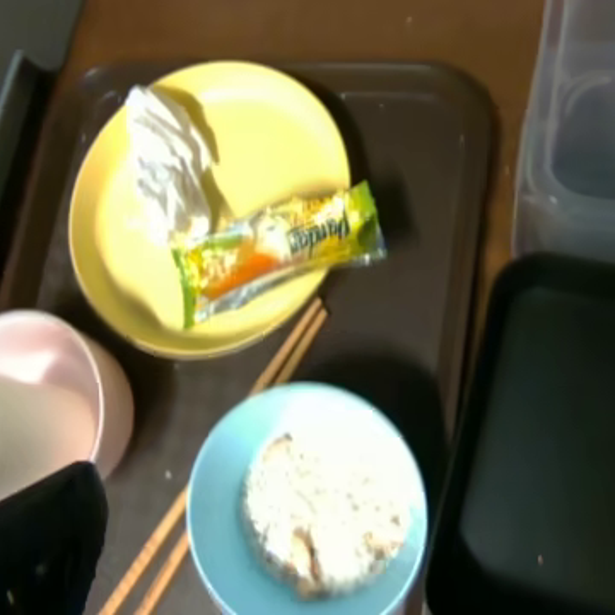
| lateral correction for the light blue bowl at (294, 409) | left by 41 mm |
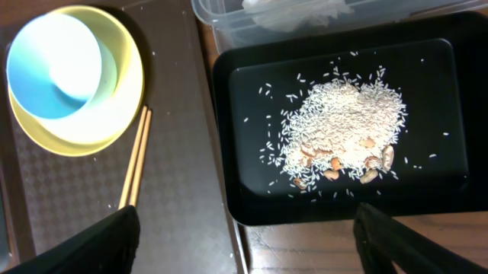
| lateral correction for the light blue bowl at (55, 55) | left by 241 mm |
